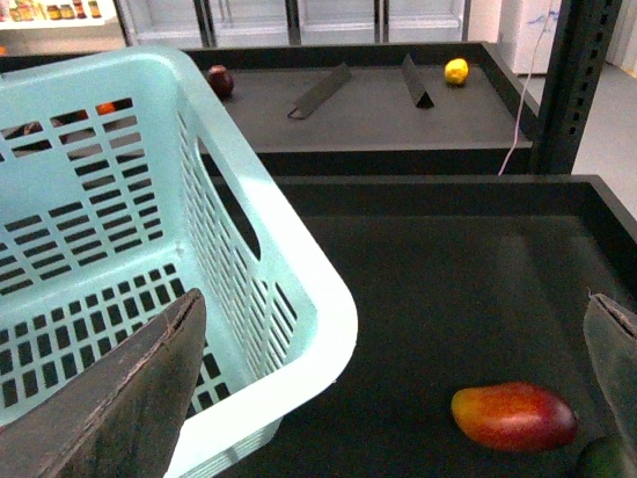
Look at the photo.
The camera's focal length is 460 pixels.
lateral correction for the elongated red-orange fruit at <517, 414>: right
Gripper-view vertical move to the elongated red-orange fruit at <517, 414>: down
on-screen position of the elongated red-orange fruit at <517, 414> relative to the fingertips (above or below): below
